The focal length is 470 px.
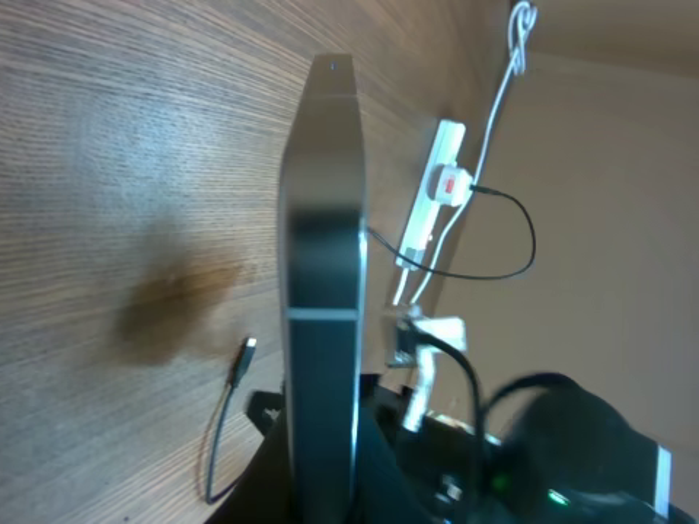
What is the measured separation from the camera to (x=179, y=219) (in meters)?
0.250

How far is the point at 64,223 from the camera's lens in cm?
19.0

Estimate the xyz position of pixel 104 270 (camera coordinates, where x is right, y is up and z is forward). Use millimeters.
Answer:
(-116, -4, 216)

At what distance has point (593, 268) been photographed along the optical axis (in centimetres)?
90.2

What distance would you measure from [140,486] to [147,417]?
5.6 cm

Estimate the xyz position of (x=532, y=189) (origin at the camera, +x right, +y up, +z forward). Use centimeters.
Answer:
(34.9, 13.8, 92.3)

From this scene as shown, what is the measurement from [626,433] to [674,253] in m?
0.762

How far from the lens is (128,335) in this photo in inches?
9.64

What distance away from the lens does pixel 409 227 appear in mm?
639

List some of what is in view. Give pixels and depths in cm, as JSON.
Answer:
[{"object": "phone", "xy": [324, 262], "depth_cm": 5.2}, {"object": "connector", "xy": [242, 358], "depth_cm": 35.7}, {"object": "socket", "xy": [423, 219], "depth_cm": 63.2}]

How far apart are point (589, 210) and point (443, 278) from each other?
11.67 inches

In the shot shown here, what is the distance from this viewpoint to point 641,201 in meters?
0.861

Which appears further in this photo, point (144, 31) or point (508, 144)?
point (508, 144)

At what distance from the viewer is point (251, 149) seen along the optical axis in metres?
0.285

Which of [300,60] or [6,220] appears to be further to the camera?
[300,60]

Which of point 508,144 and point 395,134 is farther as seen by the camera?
point 508,144

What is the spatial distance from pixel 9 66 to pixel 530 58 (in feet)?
3.024

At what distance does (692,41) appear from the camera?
730 mm
